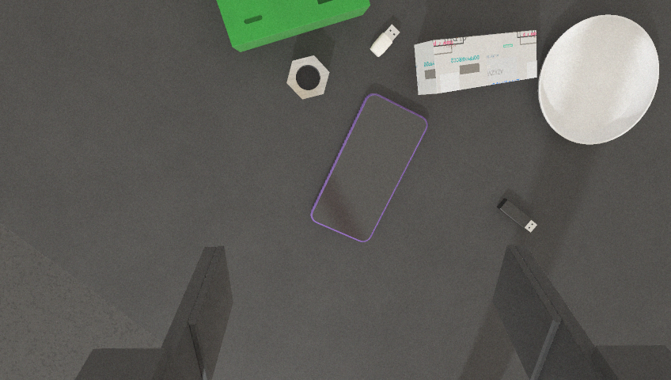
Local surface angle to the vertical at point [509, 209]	90°
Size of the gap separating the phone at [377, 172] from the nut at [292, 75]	0.043 m
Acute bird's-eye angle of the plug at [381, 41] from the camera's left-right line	48°
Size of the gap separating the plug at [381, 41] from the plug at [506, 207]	0.218 m
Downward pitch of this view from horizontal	76°
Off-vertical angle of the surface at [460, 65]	69°
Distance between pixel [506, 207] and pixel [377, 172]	0.158 m
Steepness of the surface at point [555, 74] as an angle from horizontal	0°
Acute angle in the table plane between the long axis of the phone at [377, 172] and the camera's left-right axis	64°
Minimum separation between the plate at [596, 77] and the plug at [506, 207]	0.089 m
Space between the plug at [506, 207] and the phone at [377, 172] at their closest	0.121 m
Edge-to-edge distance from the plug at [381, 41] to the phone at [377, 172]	0.037 m
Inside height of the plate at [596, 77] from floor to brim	0.012 m
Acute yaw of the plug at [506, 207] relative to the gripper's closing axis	37°
